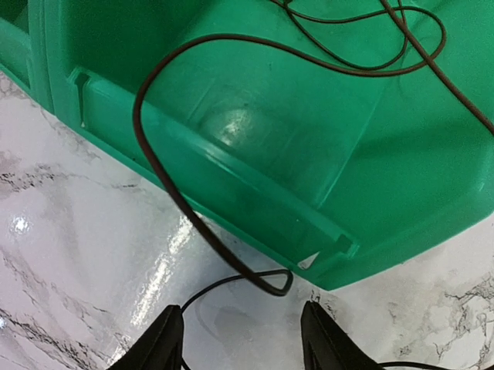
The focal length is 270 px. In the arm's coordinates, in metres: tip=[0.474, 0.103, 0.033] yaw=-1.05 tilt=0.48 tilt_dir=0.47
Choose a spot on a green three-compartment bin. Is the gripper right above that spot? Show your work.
Green three-compartment bin: at (342, 173)
Where the gripper would land: (241, 296)
Error right in the image ≈ 0.044 m
Error up in the image ≈ 0.055 m
Image right, in the arm's axes = (cos(yaw), sin(yaw)) = (cos(-1.05), sin(-1.05)) = (0.498, -0.867)
Image up, in the arm's axes = (-sin(yaw), cos(yaw)) = (0.867, 0.498)
Move = error right · image right + error up · image up = 0.044 · (0.498, -0.867) + 0.055 · (0.867, 0.498) = (0.070, -0.011) m
Goal = tip + move = (0.474, 0.103) + (0.070, -0.011) = (0.544, 0.092) m
Distance to move = √(0.070² + (-0.011)²) = 0.071 m
Lined up (within 0.02 m)? 0.071 ≥ 0.02, so no
